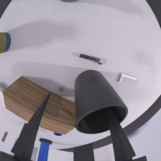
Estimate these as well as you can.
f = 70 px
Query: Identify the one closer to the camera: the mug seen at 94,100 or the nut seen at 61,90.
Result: the mug
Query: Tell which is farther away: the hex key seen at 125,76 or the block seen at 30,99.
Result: the hex key
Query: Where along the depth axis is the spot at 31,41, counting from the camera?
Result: 10.8 cm
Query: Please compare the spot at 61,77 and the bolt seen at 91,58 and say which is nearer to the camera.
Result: the bolt seen at 91,58
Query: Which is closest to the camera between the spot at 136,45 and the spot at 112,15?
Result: the spot at 112,15
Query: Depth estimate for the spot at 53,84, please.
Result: 15.5 cm
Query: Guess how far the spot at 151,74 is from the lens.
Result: 16.8 cm
